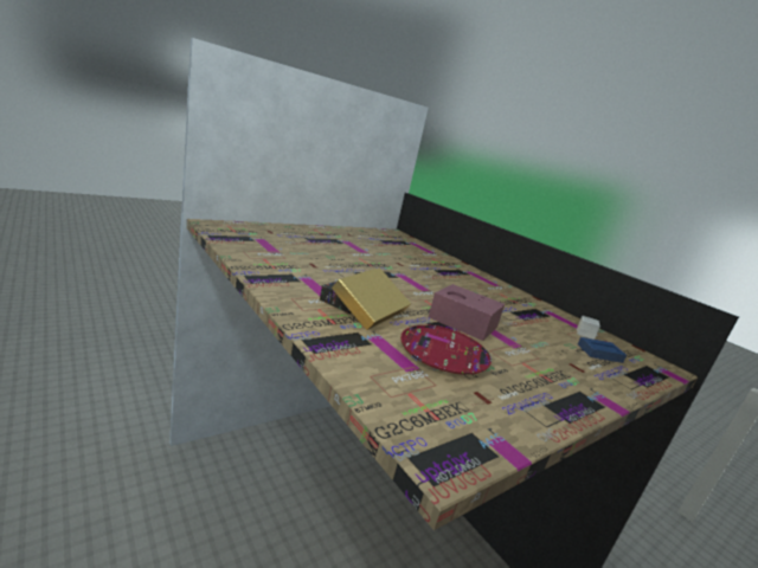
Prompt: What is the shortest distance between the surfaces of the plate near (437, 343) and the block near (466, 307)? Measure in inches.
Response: 1.5

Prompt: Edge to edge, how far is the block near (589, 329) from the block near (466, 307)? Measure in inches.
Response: 8.4

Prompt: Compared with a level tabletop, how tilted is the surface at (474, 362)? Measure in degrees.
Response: 3

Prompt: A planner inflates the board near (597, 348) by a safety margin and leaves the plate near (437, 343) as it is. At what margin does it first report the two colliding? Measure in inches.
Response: 10.2

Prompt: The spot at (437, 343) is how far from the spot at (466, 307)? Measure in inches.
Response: 4.4

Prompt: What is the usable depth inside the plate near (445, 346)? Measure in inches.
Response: 0.4

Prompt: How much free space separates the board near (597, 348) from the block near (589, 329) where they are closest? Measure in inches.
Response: 1.7

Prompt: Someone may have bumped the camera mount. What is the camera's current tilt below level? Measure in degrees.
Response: 19

